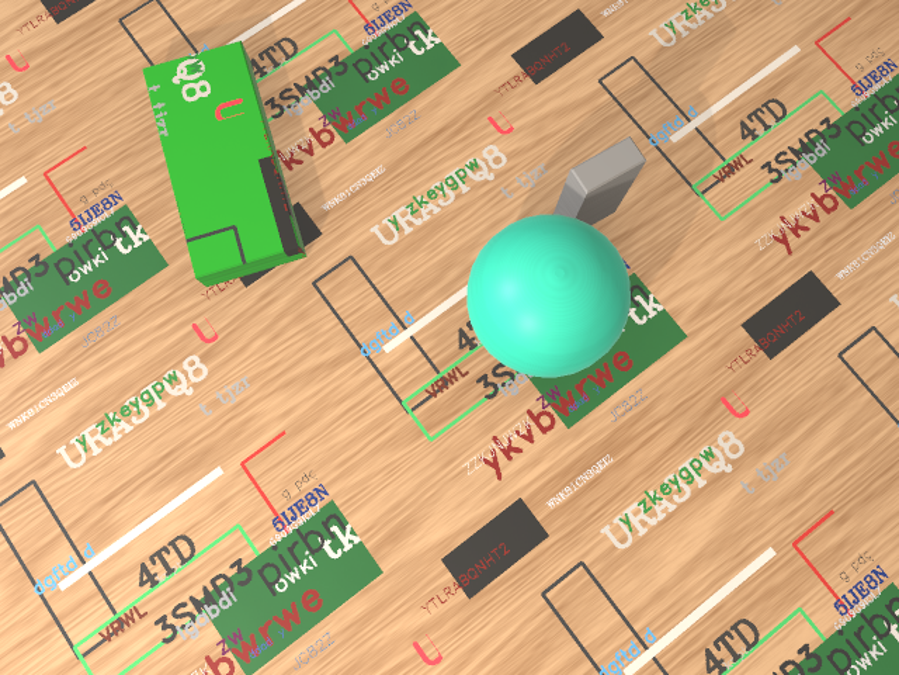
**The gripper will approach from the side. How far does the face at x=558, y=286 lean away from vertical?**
About 81°.

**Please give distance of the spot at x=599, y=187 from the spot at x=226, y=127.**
About 18.3 centimeters.

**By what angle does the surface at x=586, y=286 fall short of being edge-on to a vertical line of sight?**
About 69°.

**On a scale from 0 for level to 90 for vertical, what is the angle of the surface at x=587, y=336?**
About 48°.

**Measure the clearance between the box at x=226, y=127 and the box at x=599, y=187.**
About 12.3 centimeters.

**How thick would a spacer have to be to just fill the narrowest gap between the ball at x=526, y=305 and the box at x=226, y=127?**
About 8.3 centimeters.

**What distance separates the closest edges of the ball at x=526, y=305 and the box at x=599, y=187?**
About 0.5 centimeters.

